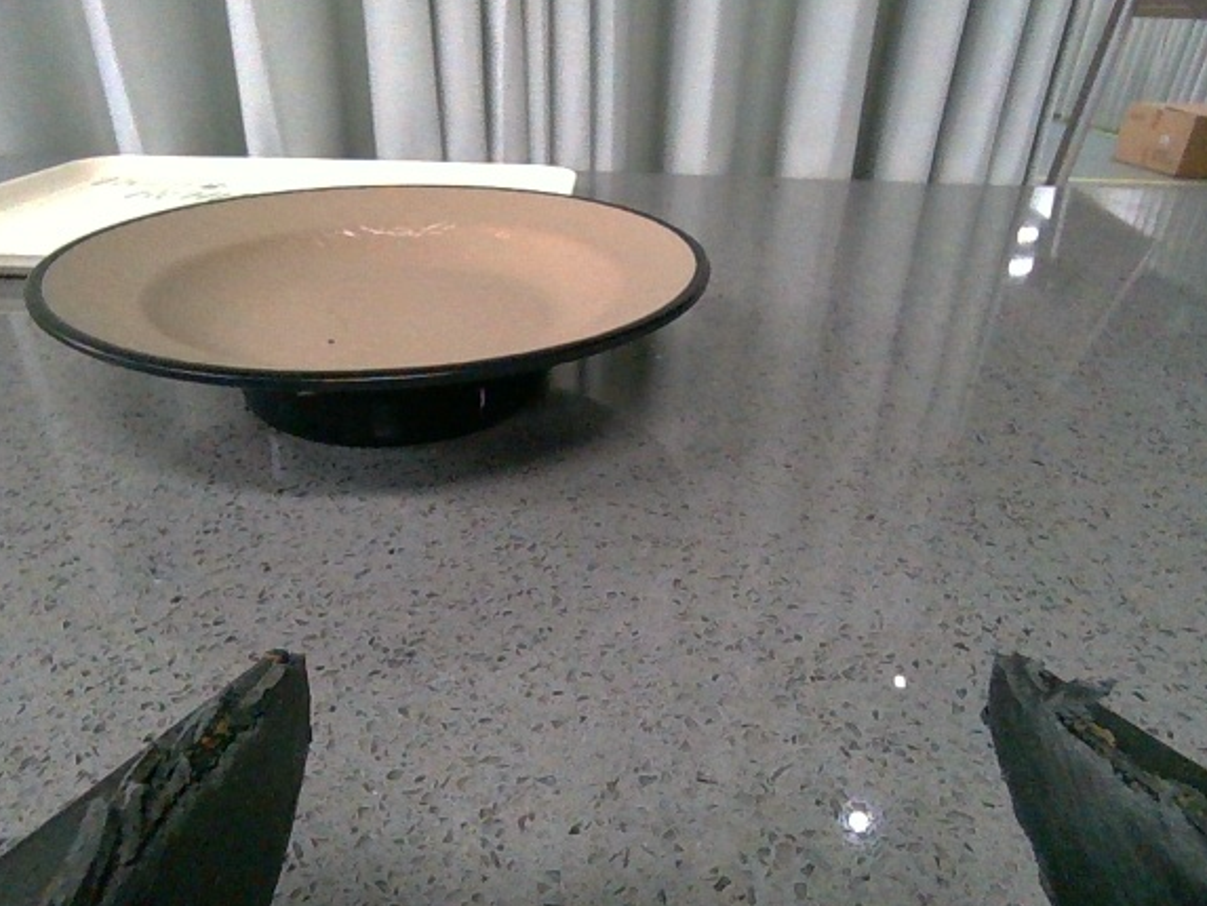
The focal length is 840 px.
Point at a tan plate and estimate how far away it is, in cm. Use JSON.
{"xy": [365, 281], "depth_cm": 34.9}
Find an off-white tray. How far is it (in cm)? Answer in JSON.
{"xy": [15, 209], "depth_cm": 53.2}
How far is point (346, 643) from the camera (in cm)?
18.9
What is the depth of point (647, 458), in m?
0.268
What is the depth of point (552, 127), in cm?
66.3
